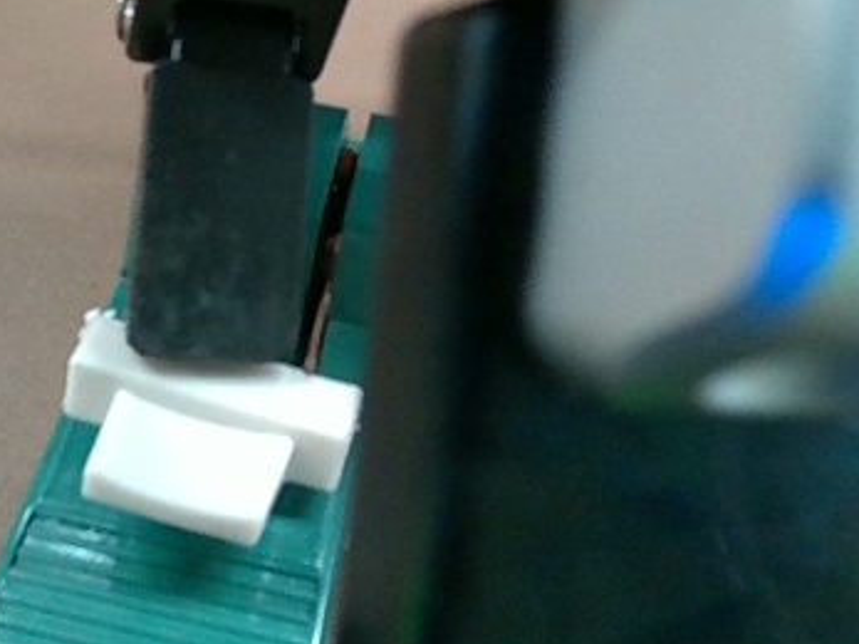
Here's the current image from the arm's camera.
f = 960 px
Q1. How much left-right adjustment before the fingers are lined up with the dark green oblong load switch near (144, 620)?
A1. Left by 1.0 cm

